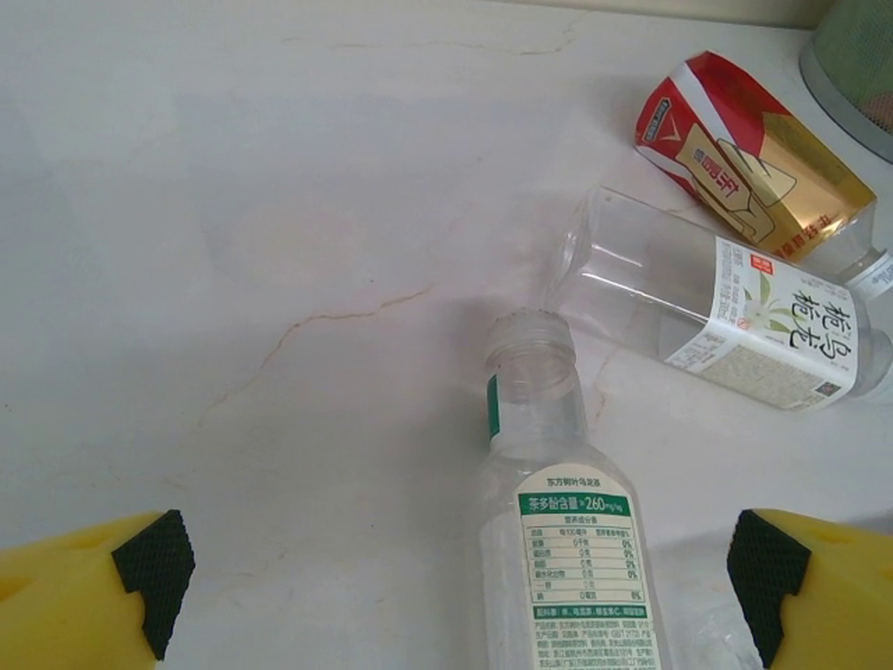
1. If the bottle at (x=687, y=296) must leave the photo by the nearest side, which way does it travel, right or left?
right
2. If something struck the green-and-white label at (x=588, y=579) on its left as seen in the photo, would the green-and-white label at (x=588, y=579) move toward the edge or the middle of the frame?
the edge
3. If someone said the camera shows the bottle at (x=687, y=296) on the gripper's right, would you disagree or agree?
agree
